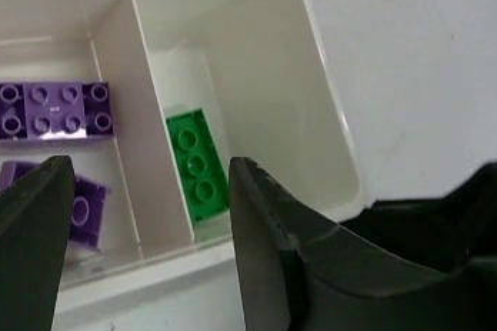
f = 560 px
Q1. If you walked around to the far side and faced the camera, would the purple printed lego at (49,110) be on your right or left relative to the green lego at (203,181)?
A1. Right

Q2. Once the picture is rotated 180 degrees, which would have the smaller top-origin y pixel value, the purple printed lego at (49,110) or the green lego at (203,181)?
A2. The green lego

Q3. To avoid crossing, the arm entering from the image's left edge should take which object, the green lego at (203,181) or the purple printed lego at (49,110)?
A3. The purple printed lego

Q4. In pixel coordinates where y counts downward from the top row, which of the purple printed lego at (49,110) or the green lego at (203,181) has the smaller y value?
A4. The purple printed lego

